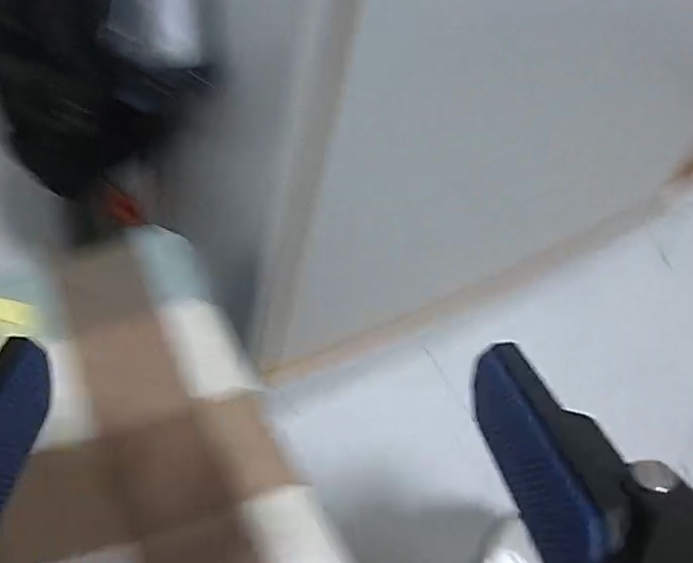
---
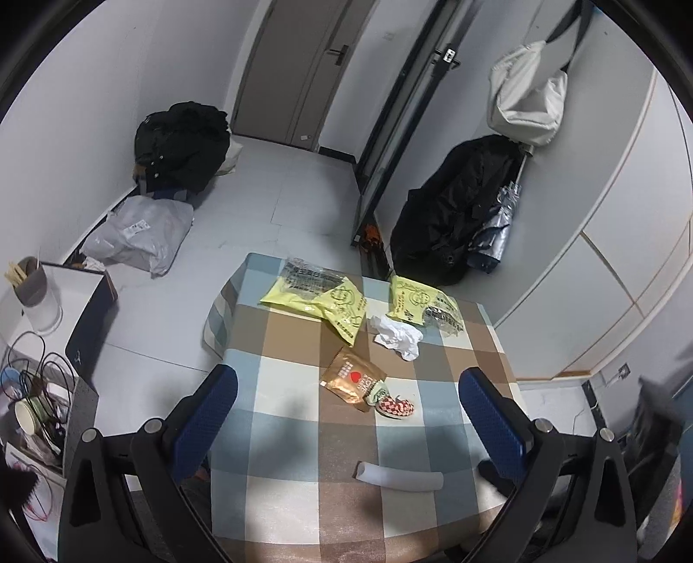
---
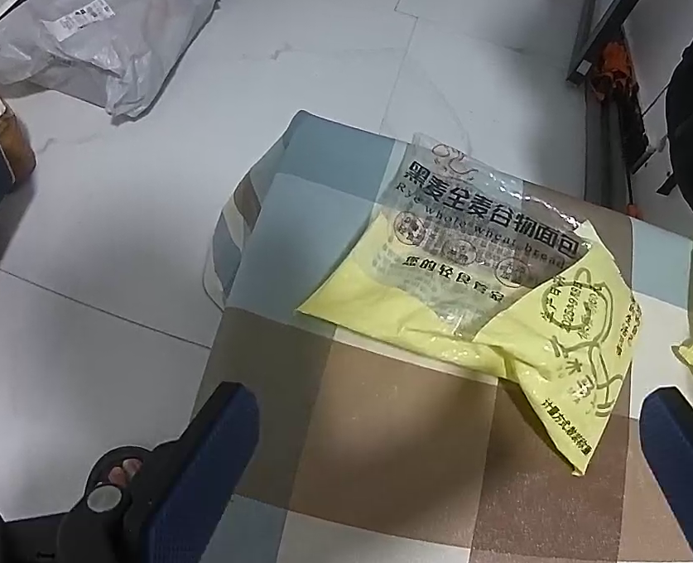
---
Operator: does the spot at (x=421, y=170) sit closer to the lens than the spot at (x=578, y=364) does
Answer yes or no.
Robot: no
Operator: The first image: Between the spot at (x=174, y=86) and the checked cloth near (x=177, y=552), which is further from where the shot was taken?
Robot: the spot at (x=174, y=86)
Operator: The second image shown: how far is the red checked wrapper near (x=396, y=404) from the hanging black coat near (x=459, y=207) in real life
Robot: about 46.7 cm
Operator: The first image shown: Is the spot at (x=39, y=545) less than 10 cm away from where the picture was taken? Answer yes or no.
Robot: no
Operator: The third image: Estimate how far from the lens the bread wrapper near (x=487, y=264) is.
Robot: about 18.5 cm
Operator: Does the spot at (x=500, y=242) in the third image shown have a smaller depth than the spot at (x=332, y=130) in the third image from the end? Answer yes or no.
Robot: yes
